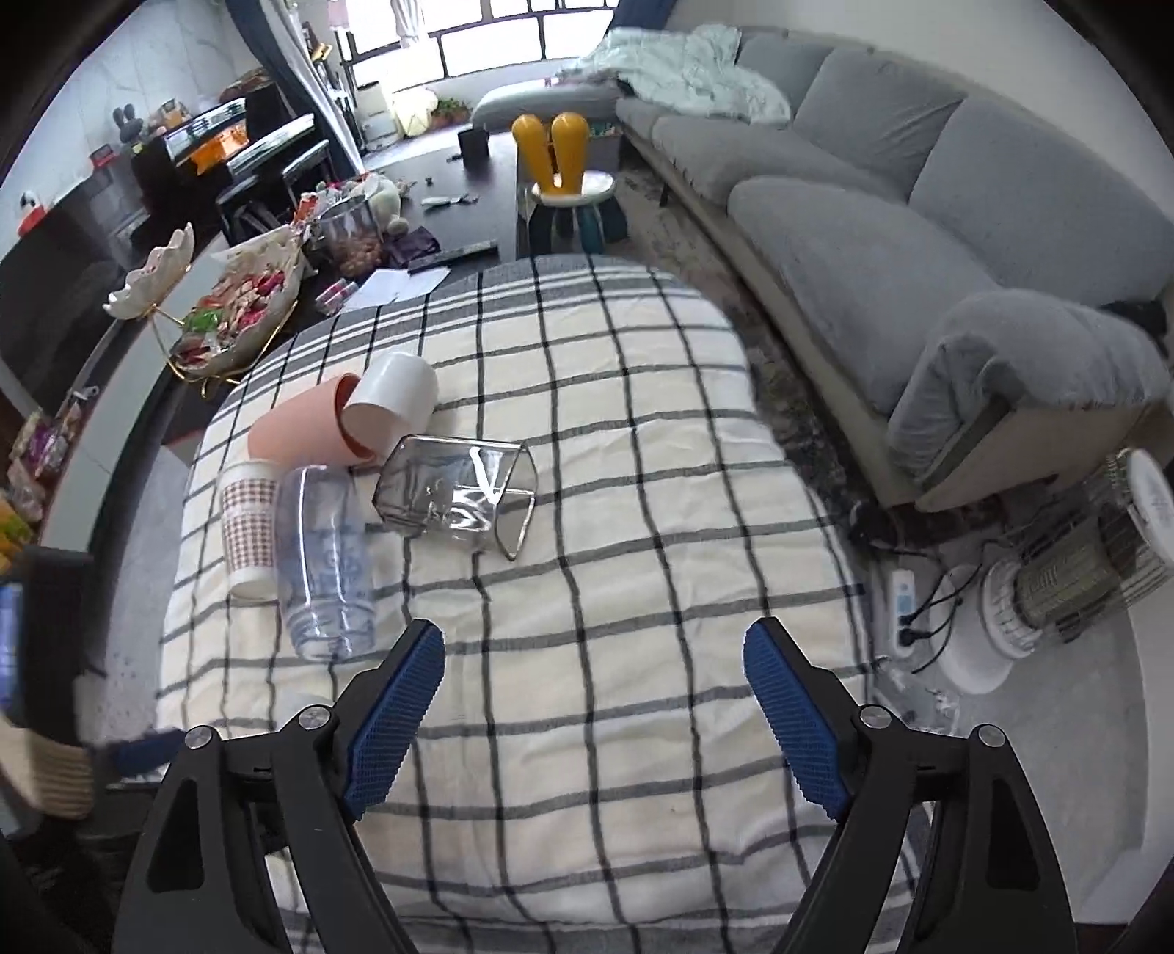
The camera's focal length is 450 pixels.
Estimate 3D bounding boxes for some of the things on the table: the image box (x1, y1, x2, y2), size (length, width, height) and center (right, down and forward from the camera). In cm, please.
1. clear plastic bottle: [274, 465, 375, 662]; [12.0, 6.8, 6.0]; [-17.1, 5.7, 26.5] cm
2. clear glass cup: [373, 434, 537, 561]; [9.4, 6.6, 5.2]; [-8.6, 1.6, 28.8] cm

